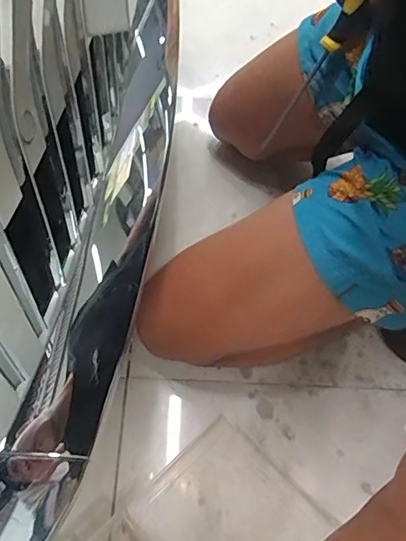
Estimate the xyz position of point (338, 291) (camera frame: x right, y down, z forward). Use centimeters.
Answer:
(13.5, 2.2, 49.2)

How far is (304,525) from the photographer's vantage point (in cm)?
56.6

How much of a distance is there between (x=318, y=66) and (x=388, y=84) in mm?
158

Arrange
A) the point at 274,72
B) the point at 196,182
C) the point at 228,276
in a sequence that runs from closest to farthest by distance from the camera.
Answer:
the point at 228,276
the point at 274,72
the point at 196,182

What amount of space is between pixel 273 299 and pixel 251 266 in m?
0.044

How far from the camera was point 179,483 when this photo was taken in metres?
0.588

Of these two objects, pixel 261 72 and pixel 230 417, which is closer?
pixel 230 417

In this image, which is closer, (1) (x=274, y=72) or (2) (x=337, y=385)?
(2) (x=337, y=385)

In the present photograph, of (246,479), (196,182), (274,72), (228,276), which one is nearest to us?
(228,276)

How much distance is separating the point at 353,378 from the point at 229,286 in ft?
0.917

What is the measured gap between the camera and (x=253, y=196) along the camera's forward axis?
0.861m

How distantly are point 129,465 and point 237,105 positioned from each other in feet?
1.839

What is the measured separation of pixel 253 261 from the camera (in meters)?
0.530

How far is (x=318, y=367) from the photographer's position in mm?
689

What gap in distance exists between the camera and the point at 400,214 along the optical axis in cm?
46.3

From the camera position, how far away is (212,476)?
60.0 centimetres

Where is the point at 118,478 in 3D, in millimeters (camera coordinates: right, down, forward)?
(-106, 262, 594)

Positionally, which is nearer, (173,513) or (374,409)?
(173,513)

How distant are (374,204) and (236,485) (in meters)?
0.374

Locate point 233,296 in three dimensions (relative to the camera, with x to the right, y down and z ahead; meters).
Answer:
(0.033, 0.028, 0.529)

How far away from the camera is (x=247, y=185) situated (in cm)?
87.9

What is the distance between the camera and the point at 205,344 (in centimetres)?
54.1

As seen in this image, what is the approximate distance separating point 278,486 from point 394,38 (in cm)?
52.0
